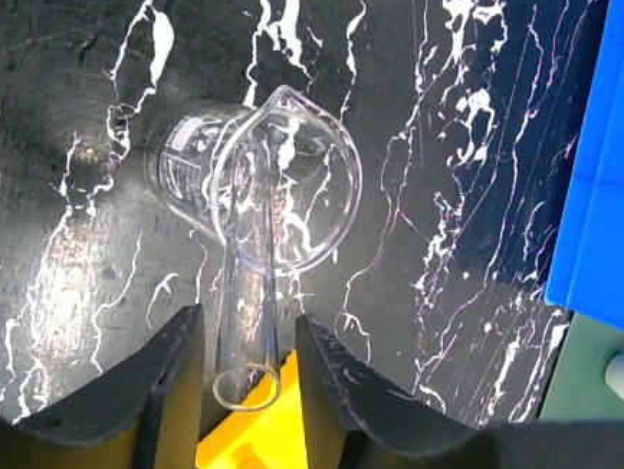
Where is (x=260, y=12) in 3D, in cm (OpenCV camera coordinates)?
(-2.2, -9.4, 23.8)

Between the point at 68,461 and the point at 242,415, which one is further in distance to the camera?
the point at 242,415

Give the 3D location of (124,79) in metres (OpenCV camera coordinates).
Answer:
(-0.073, -0.060, 0.214)

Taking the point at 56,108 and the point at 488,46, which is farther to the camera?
the point at 488,46

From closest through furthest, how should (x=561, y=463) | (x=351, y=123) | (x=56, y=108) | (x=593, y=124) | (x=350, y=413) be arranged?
1. (x=561, y=463)
2. (x=350, y=413)
3. (x=56, y=108)
4. (x=351, y=123)
5. (x=593, y=124)

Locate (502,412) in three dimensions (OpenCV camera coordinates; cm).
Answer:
(13.7, 12.9, 41.3)

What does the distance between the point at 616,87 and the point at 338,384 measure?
32.7cm

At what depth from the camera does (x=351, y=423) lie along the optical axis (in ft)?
0.25

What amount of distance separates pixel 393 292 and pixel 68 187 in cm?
18.6

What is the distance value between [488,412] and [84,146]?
329 millimetres

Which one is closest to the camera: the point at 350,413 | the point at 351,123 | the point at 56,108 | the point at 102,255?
the point at 350,413

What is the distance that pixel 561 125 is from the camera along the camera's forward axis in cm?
36.4

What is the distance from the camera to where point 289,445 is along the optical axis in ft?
0.95

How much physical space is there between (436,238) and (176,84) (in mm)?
176

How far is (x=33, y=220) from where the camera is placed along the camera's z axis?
20.8 cm

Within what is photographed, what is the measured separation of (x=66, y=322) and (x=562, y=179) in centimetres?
31.5

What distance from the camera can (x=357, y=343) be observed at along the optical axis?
31.8 centimetres

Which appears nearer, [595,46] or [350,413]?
[350,413]

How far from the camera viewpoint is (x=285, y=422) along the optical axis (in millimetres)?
283

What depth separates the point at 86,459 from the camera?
43 millimetres

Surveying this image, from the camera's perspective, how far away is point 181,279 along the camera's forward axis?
0.818 feet

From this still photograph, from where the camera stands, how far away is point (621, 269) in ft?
1.15

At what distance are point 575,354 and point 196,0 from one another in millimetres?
379
